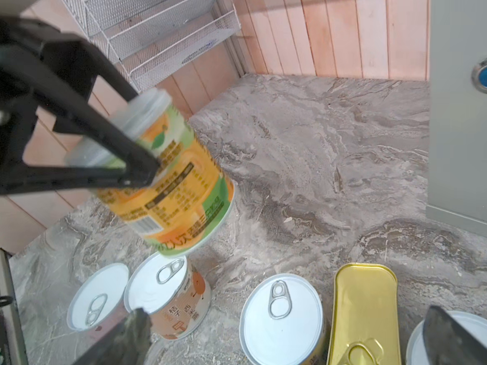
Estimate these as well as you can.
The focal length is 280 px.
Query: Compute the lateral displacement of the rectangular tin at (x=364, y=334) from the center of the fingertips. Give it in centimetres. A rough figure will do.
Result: right by 7
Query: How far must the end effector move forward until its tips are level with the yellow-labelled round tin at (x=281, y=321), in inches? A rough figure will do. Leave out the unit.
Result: 4
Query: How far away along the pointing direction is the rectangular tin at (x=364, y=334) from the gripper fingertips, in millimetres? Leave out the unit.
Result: 78
